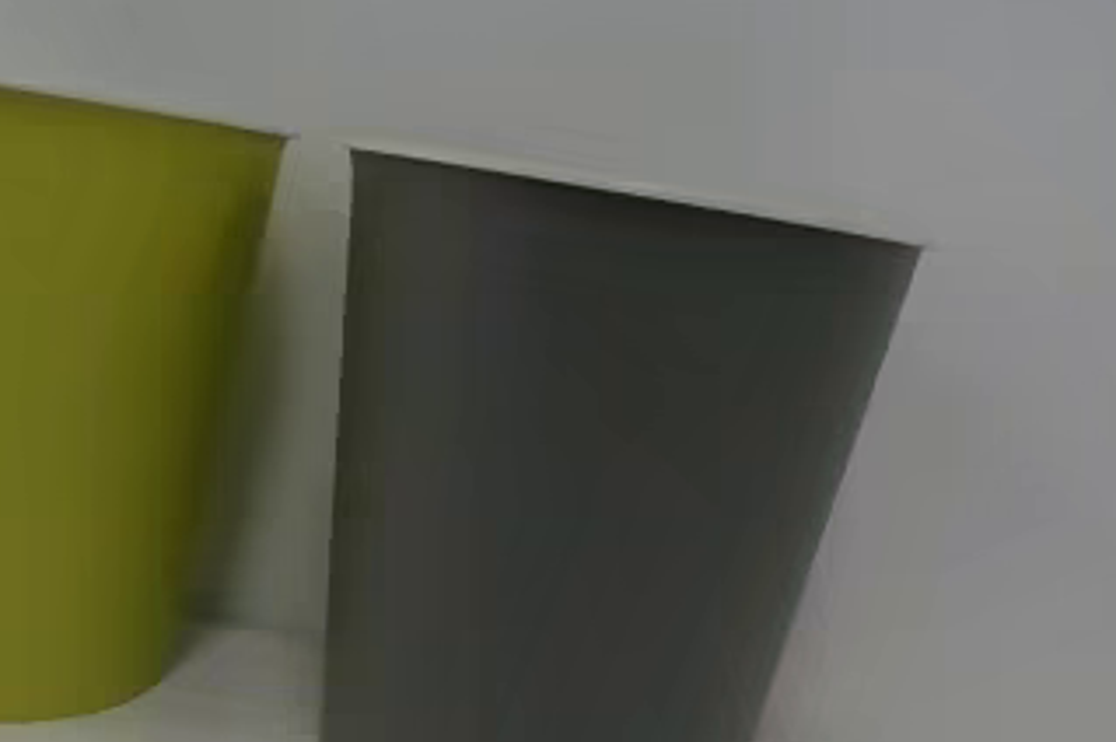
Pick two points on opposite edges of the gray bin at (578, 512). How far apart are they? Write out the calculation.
True size ≈ 16.1 cm
Opposite edges: (337, 494), (802, 577)
Apparent size = √((802 − 337)² + (577 − 494)²) = 472 px
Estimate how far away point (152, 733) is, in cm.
52.8
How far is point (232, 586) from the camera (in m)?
0.664
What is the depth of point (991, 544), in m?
0.592
